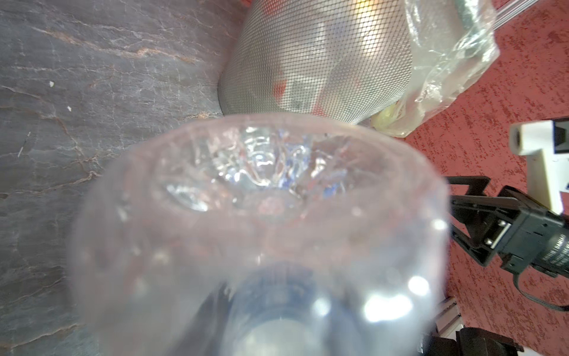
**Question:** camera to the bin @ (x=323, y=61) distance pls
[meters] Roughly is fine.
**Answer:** about 0.21 m

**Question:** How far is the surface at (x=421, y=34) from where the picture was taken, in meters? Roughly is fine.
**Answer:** about 0.15 m

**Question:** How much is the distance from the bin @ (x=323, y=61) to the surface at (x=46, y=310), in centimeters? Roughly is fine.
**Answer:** about 32 cm

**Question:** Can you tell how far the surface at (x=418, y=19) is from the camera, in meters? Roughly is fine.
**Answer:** about 0.15 m

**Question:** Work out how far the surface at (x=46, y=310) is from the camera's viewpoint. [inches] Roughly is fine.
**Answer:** about 6 in

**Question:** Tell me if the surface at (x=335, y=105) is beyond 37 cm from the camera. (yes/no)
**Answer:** no

